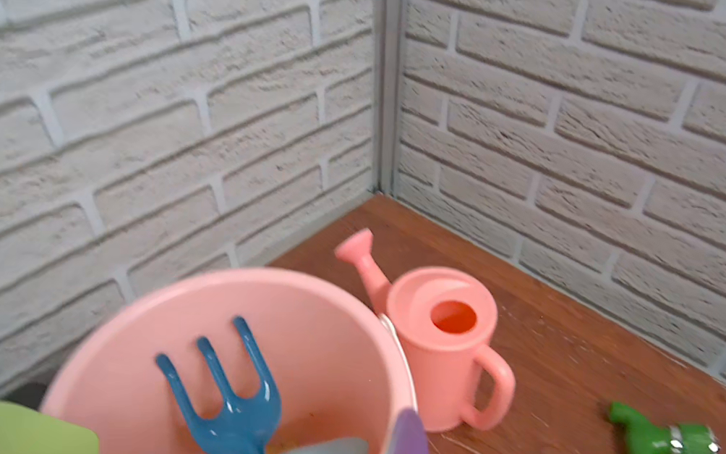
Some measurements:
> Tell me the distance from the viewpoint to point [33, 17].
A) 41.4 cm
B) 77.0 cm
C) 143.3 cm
A
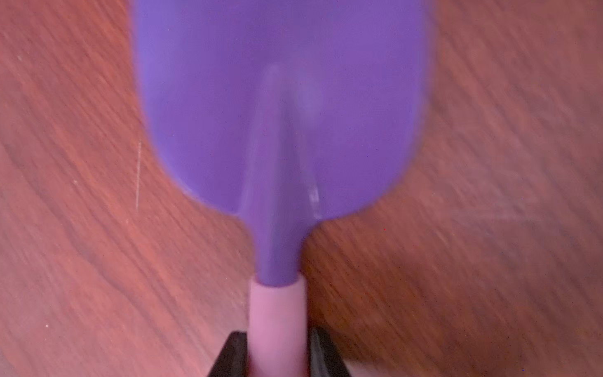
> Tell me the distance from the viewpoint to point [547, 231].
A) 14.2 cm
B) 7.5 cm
B
